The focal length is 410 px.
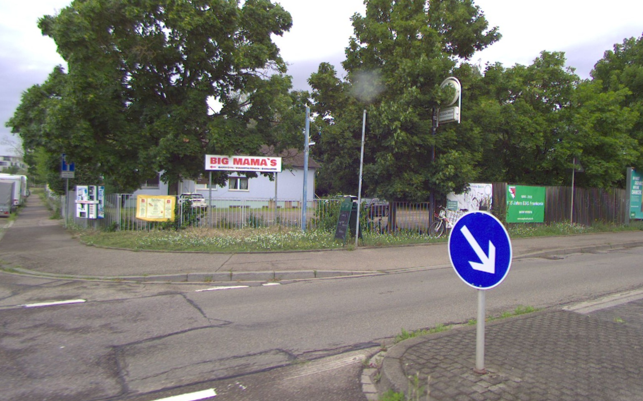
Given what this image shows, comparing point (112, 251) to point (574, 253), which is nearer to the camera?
point (112, 251)

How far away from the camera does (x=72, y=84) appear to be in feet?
36.6

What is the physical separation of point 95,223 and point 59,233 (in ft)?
3.26

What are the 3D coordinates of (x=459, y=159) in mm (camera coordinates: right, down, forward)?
(4618, -1338, 13576)

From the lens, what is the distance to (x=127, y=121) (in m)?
13.3

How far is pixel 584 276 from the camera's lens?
793 centimetres

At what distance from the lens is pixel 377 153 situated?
13874 mm

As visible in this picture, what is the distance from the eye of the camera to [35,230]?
13.0 metres

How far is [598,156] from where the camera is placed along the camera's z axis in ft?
57.6

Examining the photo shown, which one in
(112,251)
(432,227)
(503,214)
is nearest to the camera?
(112,251)

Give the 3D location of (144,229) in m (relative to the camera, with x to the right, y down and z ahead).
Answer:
(-5.34, 0.86, 12.27)

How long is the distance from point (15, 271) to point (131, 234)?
4093 millimetres

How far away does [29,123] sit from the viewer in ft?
41.6

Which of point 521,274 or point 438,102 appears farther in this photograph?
point 438,102

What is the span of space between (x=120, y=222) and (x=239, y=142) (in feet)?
14.9

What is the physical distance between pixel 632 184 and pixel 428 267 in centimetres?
1951

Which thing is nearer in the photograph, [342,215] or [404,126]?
[342,215]

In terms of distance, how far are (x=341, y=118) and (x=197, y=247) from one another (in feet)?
22.9

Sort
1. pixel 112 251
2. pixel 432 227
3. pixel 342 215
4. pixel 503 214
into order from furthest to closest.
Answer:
1. pixel 503 214
2. pixel 432 227
3. pixel 342 215
4. pixel 112 251

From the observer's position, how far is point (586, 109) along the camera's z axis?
1823 centimetres

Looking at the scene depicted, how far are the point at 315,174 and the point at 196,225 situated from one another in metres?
41.0

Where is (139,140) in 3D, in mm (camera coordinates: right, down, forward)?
(-6003, -1905, 13398)

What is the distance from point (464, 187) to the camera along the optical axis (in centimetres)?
1560
